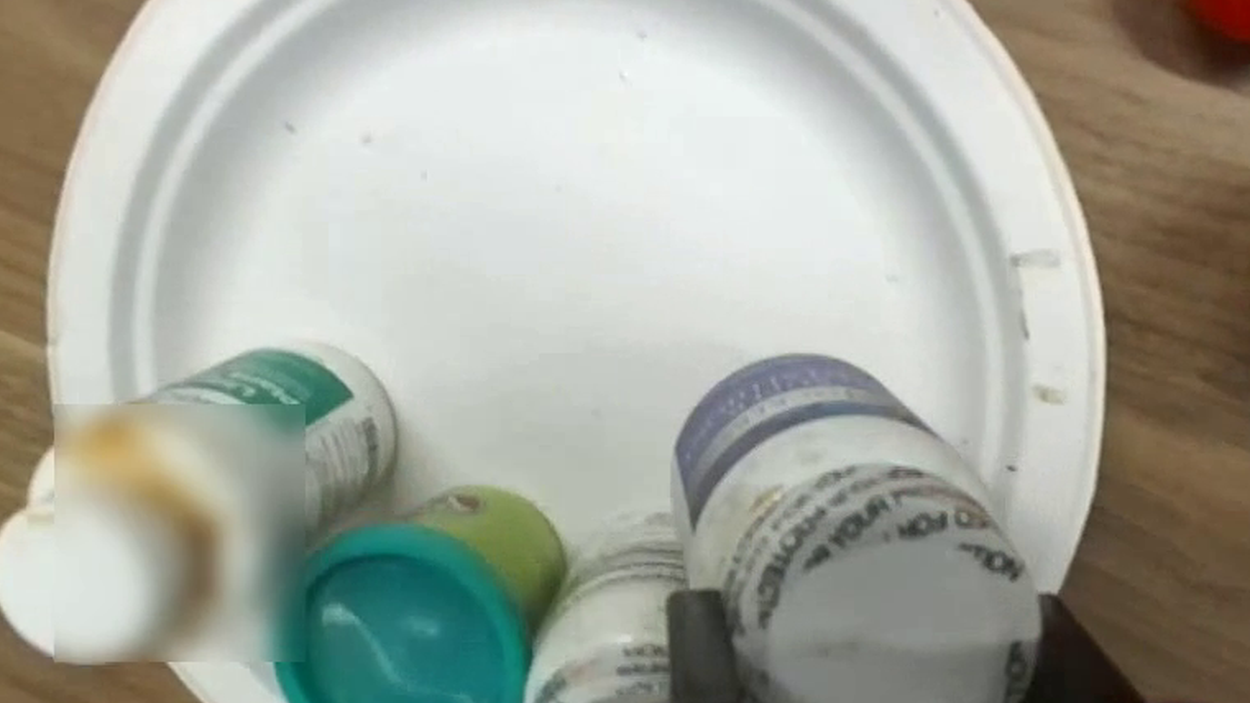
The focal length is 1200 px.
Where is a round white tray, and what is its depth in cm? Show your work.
Position in the image: (574, 155)
Edges: (72, 160), (1090, 262)
Span in the image = √((1090 - 72)² + (262 - 160)²) = 1023 px
Actual span ≈ 20.5 cm
Depth = focal length · actual span / span in the image = 1200 · 20.5 / 1023 = 24.0 cm
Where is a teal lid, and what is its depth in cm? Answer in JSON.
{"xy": [399, 631], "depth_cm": 23.5}
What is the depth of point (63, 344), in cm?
26.3
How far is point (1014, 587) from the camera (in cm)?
14.8
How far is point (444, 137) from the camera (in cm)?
25.2
